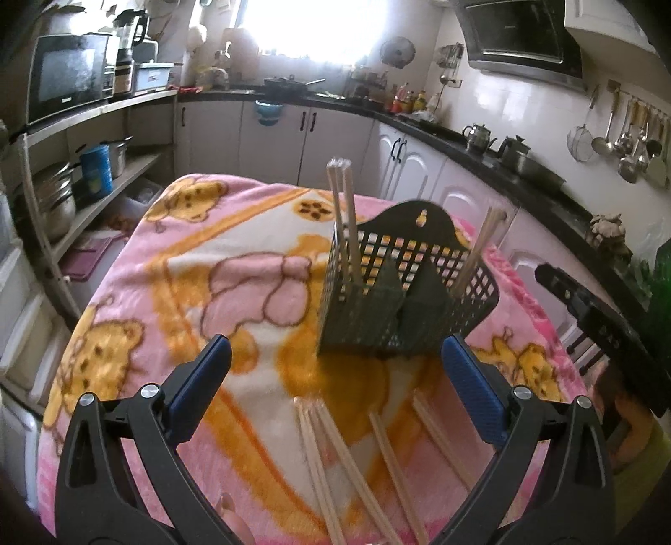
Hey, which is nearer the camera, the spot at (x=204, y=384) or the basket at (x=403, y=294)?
The spot at (x=204, y=384).
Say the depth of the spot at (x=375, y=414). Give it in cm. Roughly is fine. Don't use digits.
Twenty-three centimetres.
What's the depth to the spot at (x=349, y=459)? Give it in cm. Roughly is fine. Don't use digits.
Nineteen centimetres.
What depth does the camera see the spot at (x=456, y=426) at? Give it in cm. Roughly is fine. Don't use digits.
Twenty-two centimetres.
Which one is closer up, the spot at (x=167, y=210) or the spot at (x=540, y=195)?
The spot at (x=167, y=210).
